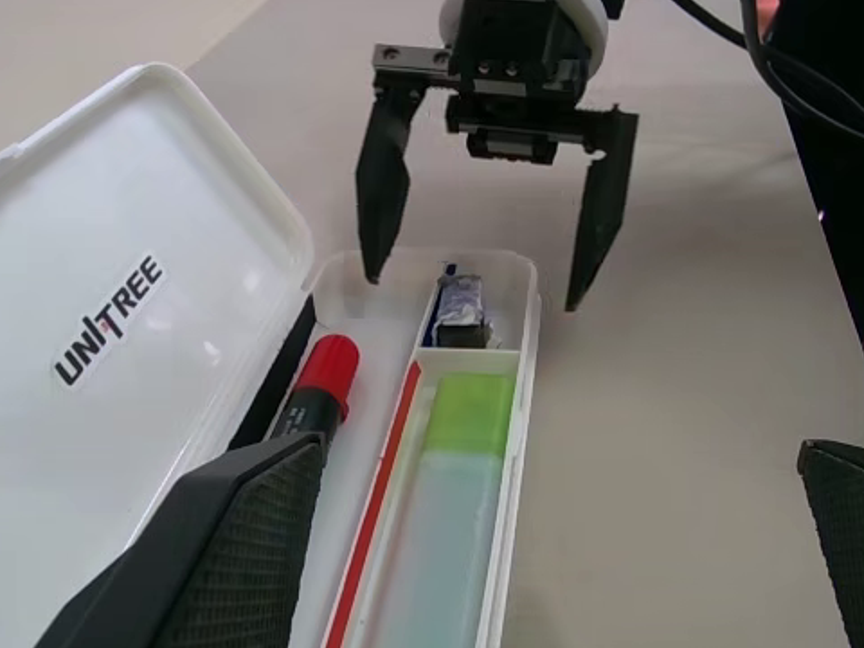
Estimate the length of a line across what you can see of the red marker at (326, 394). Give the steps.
Physical size ≈ 1.9 cm
Edge pixels: (298, 381), (347, 404)
Size in pixels = sqrt((347 - 298)^2 + (404 - 381)^2) = 54 px
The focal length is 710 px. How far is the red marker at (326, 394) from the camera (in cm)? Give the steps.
Depth = focal length * physical size / size in pixels = 710 * 1.9 / 54 = 25.0 cm
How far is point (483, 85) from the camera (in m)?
0.262
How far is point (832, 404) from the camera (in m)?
0.245
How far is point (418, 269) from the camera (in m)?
0.295
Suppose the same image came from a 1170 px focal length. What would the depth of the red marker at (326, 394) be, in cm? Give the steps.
Depth = focal length * physical size / size in pixels = 1170 * 1.9 / 54 = 41.2 cm
